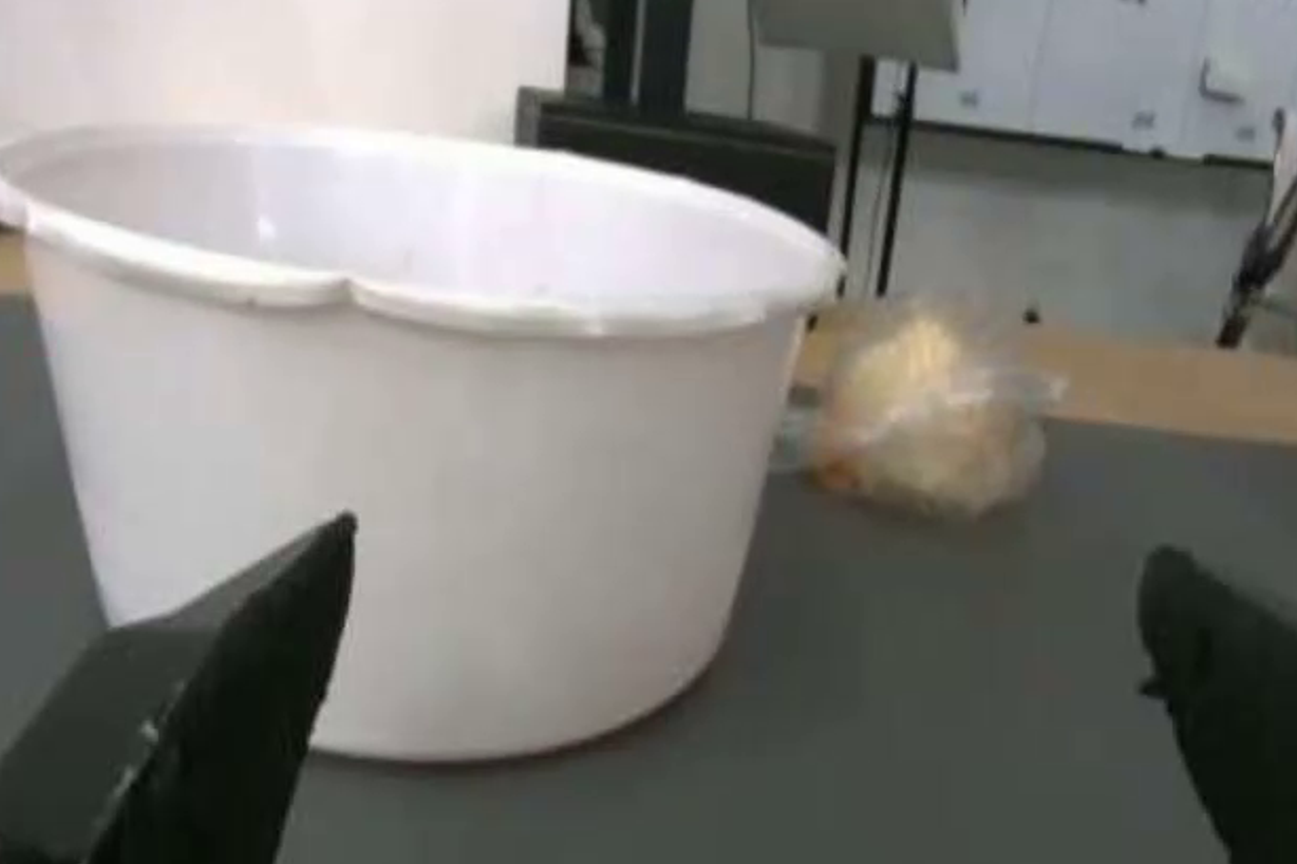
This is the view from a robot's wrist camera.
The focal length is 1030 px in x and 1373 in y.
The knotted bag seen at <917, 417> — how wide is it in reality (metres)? Roughly 0.094m
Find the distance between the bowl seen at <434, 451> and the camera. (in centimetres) Roughly 20.8cm
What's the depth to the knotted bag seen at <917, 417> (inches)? Roughly 16.1in
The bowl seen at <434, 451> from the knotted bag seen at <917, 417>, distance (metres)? Roughly 0.252m
